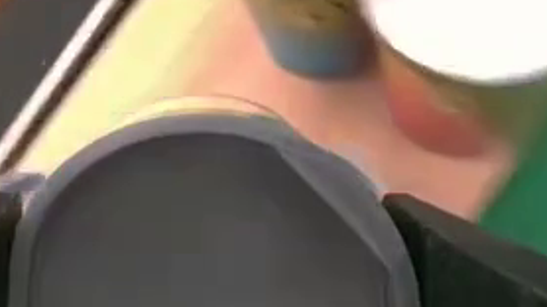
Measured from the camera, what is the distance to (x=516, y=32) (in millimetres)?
201

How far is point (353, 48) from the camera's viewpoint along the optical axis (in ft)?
0.920

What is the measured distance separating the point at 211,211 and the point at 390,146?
20.7 centimetres

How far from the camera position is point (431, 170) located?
0.296m

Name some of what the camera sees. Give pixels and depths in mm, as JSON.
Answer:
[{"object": "can", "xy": [211, 280], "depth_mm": 107}]

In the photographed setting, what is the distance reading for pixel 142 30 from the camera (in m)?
0.340

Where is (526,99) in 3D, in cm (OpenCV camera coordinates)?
(7.9, -1.8, 22.1)

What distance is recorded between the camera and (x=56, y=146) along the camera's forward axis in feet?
1.102

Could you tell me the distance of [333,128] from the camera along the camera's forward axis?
309mm

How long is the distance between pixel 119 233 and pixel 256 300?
0.025 meters

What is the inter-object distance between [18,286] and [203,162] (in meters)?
0.035

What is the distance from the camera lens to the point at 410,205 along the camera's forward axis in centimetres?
10.7

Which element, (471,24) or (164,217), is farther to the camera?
(471,24)

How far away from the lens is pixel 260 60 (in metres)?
0.323

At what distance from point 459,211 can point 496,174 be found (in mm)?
22

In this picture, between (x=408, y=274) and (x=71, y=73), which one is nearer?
(x=408, y=274)

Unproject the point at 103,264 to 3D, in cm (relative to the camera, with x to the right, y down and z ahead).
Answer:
(-2.8, 1.8, 10.3)
